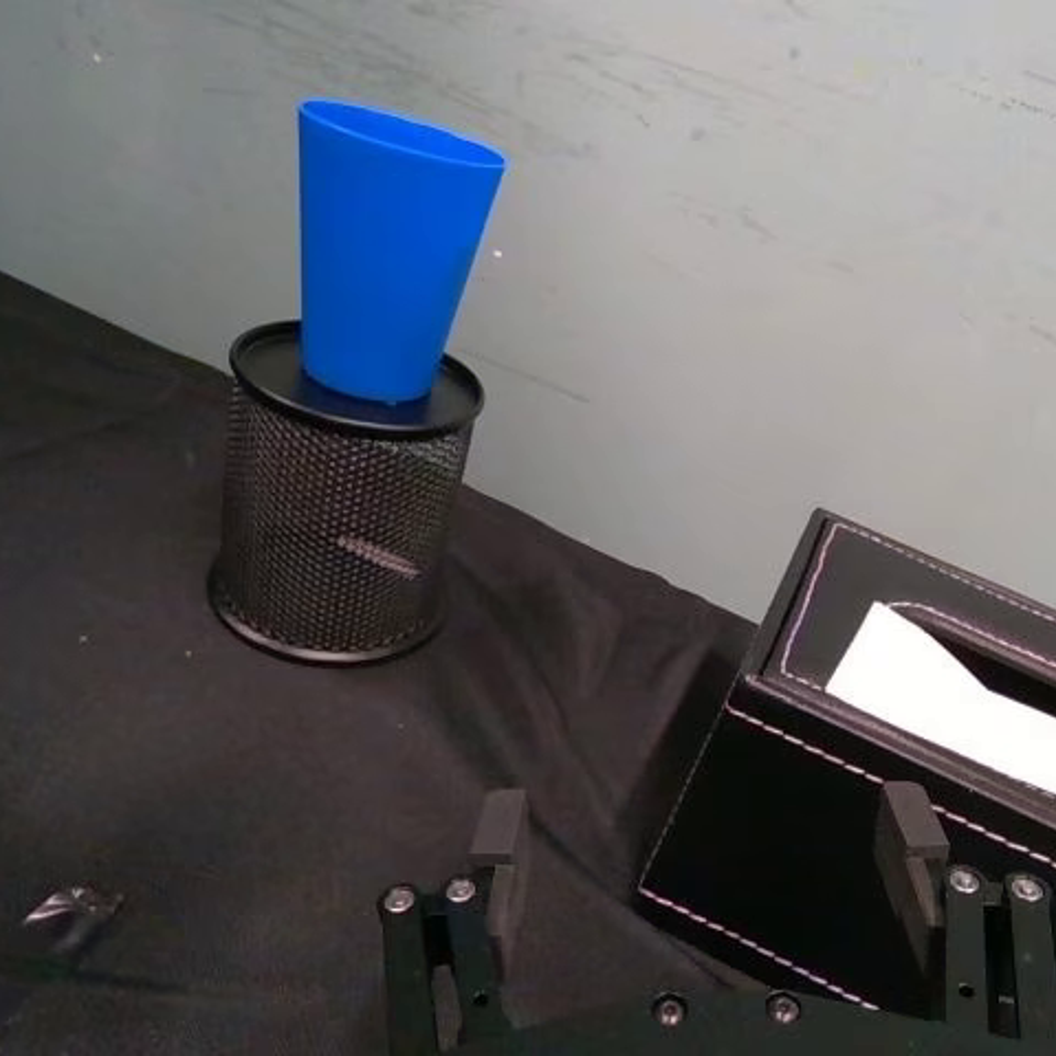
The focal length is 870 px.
- How wide should I open the fingers to get around the blue cup?
[1] 1.0 inches
[2] 0.6 inches
[3] 2.0 inches
[4] 0.3 inches
- 3
- Give an estimate of the overall length of the blue cup.
[1] 3.7 inches
[2] 6.3 inches
[3] 2.2 inches
[4] 1.3 inches
- 1
